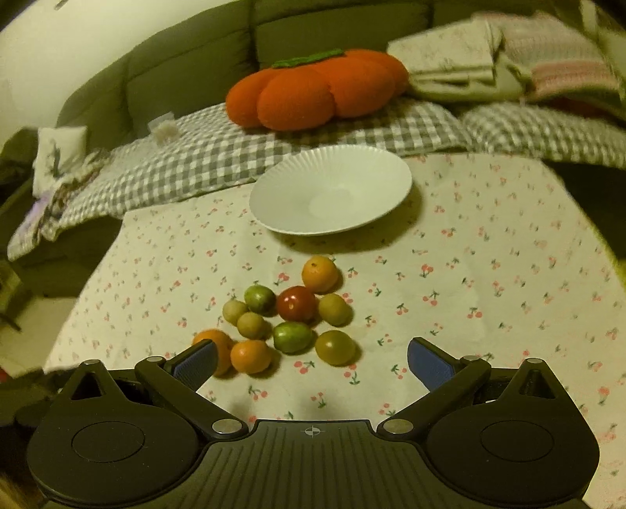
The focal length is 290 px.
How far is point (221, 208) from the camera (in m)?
0.456
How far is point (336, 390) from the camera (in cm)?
21.7
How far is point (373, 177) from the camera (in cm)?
38.2
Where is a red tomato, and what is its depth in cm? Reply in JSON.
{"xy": [296, 304], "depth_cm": 25.4}
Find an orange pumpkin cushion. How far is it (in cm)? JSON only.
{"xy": [317, 88], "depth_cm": 39.4}
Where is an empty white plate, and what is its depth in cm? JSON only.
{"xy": [331, 190], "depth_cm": 40.9}
